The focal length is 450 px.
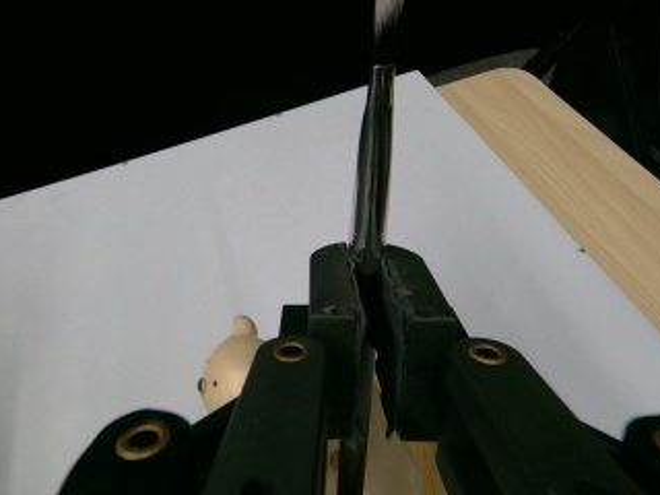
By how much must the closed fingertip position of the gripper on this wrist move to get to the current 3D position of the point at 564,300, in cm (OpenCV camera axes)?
(11.7, 1.9, 12.5)

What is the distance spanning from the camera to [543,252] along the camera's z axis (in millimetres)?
256

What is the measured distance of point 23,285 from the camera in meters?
0.275

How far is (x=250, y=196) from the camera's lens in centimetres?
30.1

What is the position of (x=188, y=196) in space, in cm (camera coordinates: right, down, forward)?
(-9.8, -3.5, 30.7)

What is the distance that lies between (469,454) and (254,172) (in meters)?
0.274

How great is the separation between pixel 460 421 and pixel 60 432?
0.226 meters

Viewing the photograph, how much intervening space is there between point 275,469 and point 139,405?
0.205 meters

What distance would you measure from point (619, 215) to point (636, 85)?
3.090ft

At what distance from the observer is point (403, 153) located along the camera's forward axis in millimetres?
313

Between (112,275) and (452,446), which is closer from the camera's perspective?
(452,446)

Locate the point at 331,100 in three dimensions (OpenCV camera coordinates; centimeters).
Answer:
(0.1, -11.7, 35.5)

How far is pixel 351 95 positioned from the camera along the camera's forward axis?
0.356 m

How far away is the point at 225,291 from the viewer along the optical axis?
25.9cm

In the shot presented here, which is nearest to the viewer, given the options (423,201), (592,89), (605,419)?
(605,419)

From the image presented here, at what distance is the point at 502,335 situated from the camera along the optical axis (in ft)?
0.749

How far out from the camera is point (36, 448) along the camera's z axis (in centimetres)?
21.5

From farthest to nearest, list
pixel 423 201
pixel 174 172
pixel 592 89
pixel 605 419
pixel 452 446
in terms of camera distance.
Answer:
pixel 592 89, pixel 174 172, pixel 423 201, pixel 605 419, pixel 452 446

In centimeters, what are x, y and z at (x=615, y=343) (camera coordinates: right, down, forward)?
(14.0, 4.7, 22.2)

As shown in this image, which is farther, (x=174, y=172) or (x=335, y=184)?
(x=174, y=172)

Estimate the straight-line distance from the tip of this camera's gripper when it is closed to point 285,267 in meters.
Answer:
0.156

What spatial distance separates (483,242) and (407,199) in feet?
0.180

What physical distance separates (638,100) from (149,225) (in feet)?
3.762

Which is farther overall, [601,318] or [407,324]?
[601,318]

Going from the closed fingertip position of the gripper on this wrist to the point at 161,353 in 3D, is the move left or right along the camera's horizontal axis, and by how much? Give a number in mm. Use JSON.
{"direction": "left", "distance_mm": 97}

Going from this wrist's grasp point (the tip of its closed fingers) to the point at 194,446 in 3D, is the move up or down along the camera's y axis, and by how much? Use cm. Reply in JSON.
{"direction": "down", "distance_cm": 1.7}

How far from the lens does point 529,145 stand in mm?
340
